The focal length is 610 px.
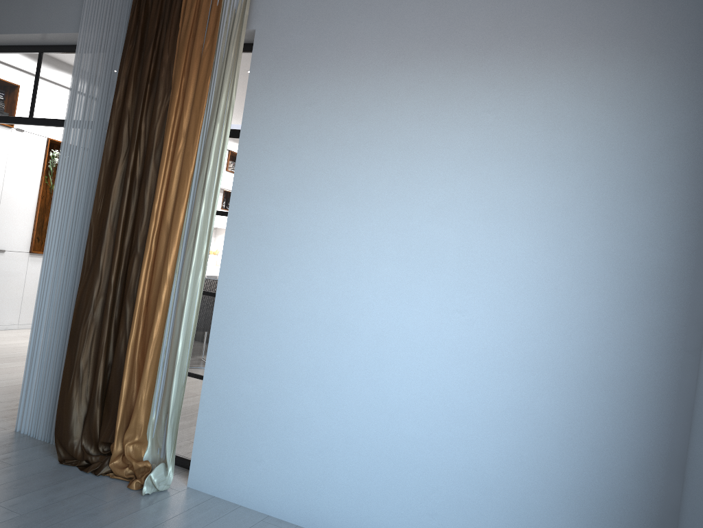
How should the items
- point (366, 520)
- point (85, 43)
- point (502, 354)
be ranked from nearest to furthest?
1. point (502, 354)
2. point (366, 520)
3. point (85, 43)

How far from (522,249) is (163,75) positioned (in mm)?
2366

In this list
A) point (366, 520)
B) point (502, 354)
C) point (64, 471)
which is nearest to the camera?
point (502, 354)

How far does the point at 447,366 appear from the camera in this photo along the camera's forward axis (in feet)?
9.83

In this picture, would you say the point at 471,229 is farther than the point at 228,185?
No

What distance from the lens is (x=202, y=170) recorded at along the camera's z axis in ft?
11.7

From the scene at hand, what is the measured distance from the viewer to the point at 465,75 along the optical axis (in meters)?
3.07

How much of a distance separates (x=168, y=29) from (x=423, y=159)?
1819 mm

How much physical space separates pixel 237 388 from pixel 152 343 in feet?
1.83

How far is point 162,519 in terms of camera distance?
3.09 meters

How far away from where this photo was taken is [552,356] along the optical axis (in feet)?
9.22

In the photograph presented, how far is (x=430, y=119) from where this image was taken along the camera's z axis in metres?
3.13

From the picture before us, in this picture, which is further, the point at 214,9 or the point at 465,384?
the point at 214,9

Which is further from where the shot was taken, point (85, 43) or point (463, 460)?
point (85, 43)

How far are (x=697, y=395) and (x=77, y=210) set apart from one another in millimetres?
3637

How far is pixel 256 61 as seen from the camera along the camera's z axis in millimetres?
3570

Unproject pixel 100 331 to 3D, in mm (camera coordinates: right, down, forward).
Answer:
(-1526, 504, 3701)

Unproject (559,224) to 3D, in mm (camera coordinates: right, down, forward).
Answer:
(972, -110, 2840)

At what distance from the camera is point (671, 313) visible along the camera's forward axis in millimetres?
2633

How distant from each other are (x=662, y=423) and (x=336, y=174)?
195 cm

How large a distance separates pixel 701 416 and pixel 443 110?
1.78 m

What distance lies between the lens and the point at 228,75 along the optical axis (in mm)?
3547

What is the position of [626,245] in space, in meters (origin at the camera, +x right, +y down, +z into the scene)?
(1.23, -0.01, 2.72)
